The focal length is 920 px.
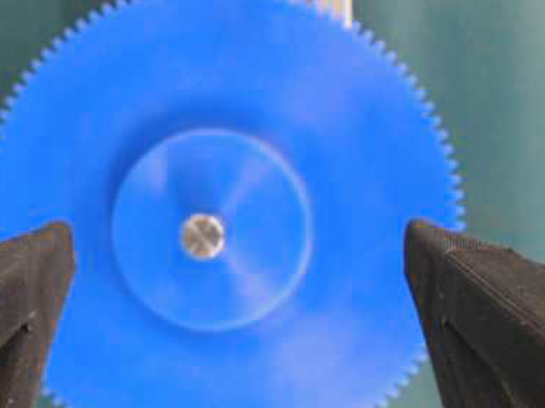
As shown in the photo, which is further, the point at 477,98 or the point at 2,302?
the point at 477,98

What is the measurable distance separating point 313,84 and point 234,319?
0.076 metres

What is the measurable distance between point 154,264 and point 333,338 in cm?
6.0

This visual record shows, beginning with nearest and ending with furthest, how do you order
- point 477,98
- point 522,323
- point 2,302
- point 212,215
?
point 522,323
point 2,302
point 212,215
point 477,98

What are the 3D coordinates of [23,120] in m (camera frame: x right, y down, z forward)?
(-0.075, -0.025, 0.277)

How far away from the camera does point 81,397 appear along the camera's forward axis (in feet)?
0.947

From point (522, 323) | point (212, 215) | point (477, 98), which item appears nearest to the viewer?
point (522, 323)

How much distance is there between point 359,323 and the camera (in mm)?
284

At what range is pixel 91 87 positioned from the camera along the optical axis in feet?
0.908

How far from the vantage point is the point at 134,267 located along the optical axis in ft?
0.920

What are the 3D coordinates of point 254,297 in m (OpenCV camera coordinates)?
(-0.006, 0.029, 0.281)

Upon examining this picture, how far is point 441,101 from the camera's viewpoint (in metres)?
0.334

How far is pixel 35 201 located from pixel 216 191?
0.056 m

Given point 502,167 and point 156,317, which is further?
point 502,167

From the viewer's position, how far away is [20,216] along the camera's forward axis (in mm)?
280

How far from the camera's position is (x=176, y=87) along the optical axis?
0.278m

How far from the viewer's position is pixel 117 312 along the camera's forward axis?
0.285m

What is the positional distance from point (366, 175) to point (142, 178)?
0.225 ft

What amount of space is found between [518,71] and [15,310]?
0.243m

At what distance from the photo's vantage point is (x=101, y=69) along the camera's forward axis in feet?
0.907

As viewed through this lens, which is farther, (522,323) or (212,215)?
(212,215)

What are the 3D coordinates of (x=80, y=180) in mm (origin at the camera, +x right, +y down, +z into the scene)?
(-59, -7, 280)

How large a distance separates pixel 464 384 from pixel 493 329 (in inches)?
0.85
